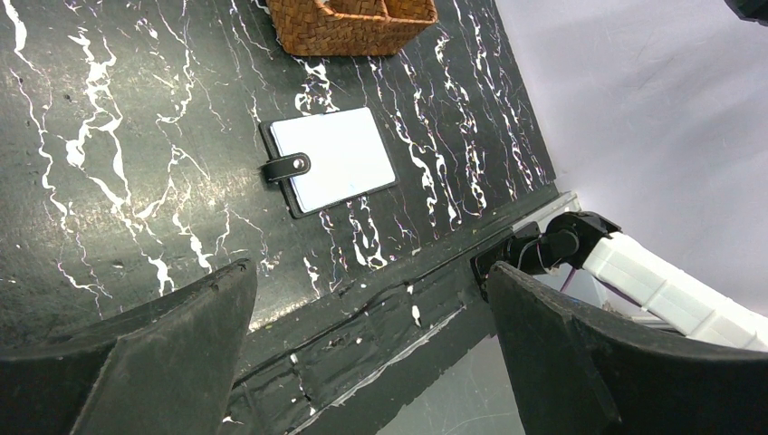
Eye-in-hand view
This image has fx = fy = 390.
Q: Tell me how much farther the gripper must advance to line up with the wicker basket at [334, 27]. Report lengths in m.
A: 0.330 meters.
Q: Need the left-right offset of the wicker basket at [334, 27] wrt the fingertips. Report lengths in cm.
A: Left: 4.2 centimeters.
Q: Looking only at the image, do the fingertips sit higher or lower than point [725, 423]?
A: Higher.
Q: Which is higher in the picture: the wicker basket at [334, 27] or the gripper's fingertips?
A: The wicker basket at [334, 27].
